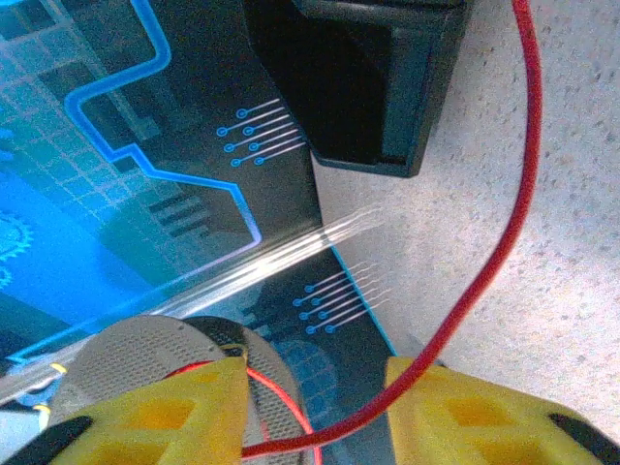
I need to know which of the spot at column 492, row 241 and the spot at column 584, row 201 is farther from the camera. Reply in plain English. The spot at column 492, row 241 is further.
So is the spot at column 77, row 181 further from the camera than 110 centimetres, would you say? Yes or no? no
Which one's nearer, the spot at column 93, row 266 or the spot at column 484, row 105? Reply in plain English. It looks like the spot at column 484, row 105 is nearer.
Give me the depth of the spot at column 601, row 309. Reply in plain English. About 18.8 centimetres from the camera.
Camera-to-spot at column 602, row 371 range? Reply in plain English. Roughly 20.7 centimetres.
